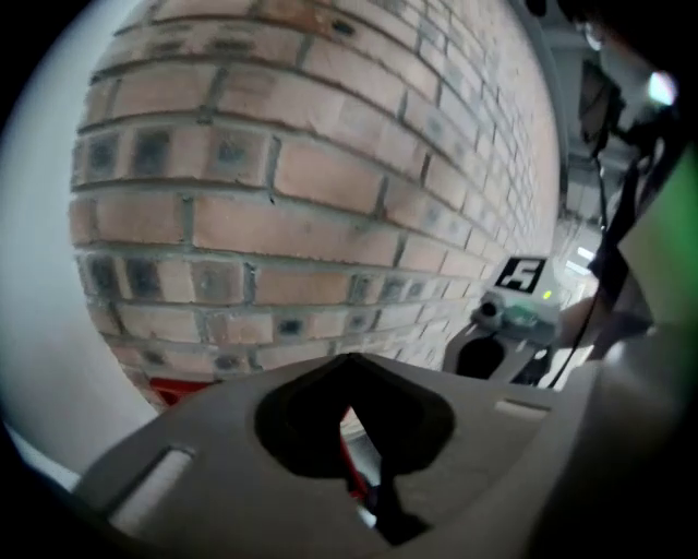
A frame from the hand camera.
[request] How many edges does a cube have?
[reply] A cube has twelve edges.
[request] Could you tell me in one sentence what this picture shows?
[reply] It is a wide-angle, close-up view from a gripper facing a surface of pale reddish bricks with grey joints, with a black-and-white square marker off to the right.
[request] Give me the range from the camera to the spot at <416, 357>. No need to be exact. Spell it out.
[reply] Four hundred forty-one millimetres
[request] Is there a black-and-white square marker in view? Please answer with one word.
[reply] Yes
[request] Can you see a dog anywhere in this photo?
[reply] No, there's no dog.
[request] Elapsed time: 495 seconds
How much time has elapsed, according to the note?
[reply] The elapsed time is 495 seconds.
